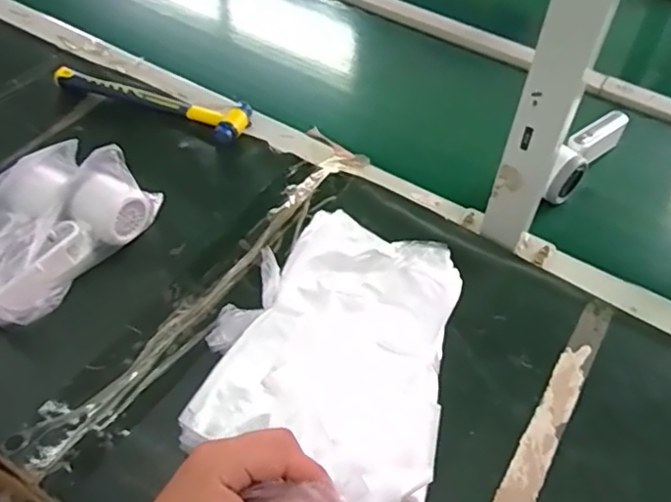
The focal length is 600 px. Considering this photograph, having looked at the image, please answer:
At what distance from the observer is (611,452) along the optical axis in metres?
0.467

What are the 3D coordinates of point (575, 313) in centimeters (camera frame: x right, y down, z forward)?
(22.7, 5.9, 55.2)

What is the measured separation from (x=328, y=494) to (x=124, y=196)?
36.6cm

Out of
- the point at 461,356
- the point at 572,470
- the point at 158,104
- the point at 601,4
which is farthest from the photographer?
the point at 158,104

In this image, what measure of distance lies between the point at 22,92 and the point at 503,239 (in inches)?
23.48

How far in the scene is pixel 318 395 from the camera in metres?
0.439

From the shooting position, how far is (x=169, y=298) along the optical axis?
563 mm

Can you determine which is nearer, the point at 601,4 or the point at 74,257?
the point at 601,4

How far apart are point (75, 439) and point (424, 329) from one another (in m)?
0.287

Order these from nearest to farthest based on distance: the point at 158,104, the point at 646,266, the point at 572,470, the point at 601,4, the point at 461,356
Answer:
1. the point at 601,4
2. the point at 572,470
3. the point at 461,356
4. the point at 158,104
5. the point at 646,266

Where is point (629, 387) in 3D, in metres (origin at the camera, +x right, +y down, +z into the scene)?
(0.255, 0.118, 0.504)

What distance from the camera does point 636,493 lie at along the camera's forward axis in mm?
446

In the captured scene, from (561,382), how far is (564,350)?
0.034m

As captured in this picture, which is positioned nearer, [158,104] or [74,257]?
[74,257]

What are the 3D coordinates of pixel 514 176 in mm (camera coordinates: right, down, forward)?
(160, -67, 531)

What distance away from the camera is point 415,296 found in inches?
19.71

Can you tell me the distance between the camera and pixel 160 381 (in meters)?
0.507

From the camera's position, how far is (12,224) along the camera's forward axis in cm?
55.7

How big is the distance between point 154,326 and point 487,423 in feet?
0.992

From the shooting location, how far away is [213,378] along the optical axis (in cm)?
46.4

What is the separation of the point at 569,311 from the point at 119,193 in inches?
17.17

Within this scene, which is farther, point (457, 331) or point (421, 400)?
point (457, 331)

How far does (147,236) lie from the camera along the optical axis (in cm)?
61.5
